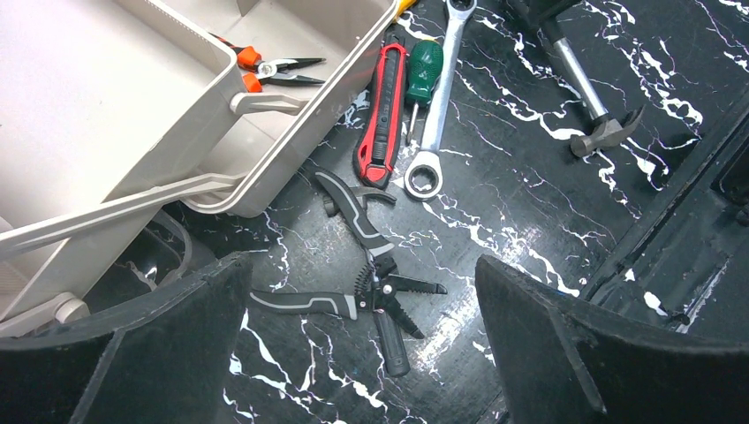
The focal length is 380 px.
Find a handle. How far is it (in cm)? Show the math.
Position in the image: (391, 339)
Endpoints: (385, 313), (399, 377)
Apparent size = sqrt((399 - 385)**2 + (377 - 313)**2) = 66 px
Real size ~ 5.3 cm
Depth = focal length * real size / apparent size = 380 * 5.3 / 66 = 30.5 cm
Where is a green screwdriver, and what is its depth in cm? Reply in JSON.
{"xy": [425, 57], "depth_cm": 35.3}
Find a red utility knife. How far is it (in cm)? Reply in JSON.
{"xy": [375, 152], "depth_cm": 34.6}
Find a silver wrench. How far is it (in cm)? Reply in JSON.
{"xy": [425, 167], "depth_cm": 35.5}
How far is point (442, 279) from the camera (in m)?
0.34
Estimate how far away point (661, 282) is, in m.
0.35
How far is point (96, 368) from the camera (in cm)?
6.5
